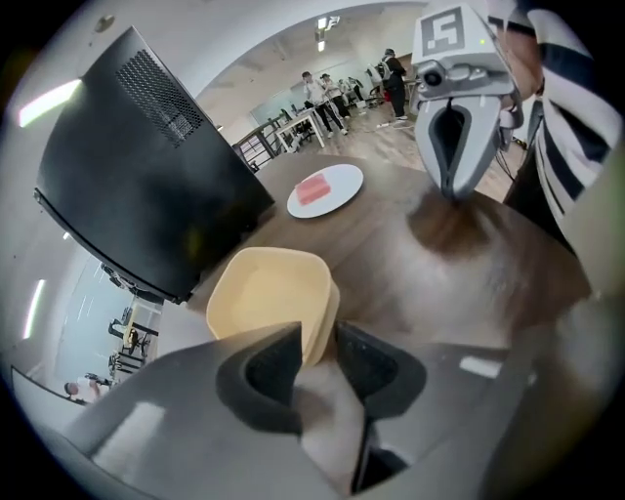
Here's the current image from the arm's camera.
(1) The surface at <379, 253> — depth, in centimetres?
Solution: 15.7 cm
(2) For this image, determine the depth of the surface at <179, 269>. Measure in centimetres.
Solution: 26.7 cm
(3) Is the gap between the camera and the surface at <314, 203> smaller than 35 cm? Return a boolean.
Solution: True
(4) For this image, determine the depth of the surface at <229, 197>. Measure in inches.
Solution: 9.9 in
